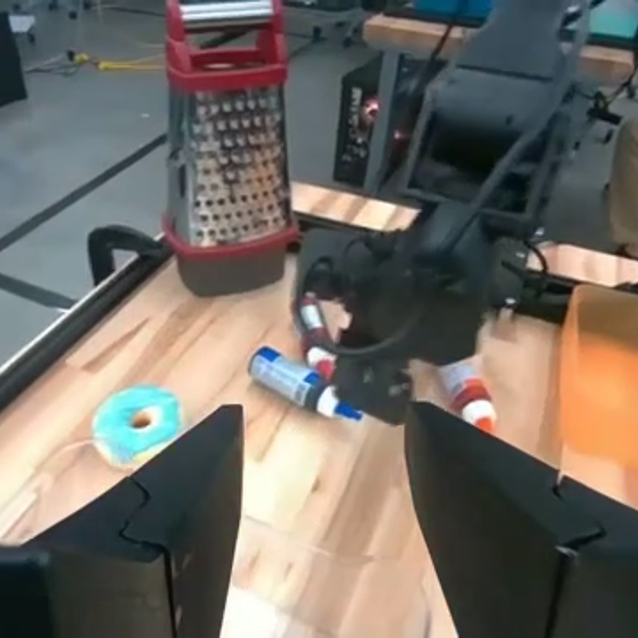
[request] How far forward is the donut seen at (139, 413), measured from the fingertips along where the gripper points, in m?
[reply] ~0.362 m
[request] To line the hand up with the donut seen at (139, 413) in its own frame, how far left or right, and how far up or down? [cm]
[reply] left by 13.7 cm, down by 19.6 cm
